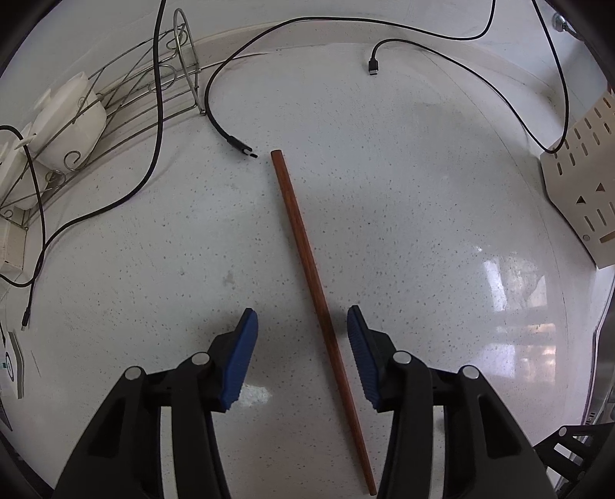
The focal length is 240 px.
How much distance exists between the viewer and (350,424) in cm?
11.1

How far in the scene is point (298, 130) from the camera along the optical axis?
158 mm

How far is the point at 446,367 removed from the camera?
11.9 cm

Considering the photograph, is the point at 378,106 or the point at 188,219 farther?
the point at 378,106

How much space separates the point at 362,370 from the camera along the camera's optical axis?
80 mm

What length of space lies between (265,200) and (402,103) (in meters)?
0.157

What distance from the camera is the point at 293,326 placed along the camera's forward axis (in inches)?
4.97

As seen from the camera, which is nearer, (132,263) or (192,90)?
(132,263)

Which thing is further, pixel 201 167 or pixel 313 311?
pixel 201 167

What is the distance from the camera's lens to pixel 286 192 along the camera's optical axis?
14.2 cm

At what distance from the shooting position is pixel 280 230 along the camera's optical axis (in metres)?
0.139

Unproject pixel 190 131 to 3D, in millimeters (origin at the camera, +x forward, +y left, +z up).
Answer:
(160, 95, 106)

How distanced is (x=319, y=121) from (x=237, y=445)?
23.3 cm

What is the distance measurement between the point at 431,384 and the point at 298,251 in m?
0.099

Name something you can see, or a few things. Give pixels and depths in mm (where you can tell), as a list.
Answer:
- white speckled counter (423,192): 147 mm
- cream slotted utensil holder (580,180)
- wire dish rack (127,100)
- long reddish-brown chopstick (308,261): 133 mm

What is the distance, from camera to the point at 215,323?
4.96 inches

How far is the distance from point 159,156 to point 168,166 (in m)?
0.019

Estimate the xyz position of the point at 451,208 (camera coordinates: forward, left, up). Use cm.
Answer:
(14.4, -10.7, 3.6)
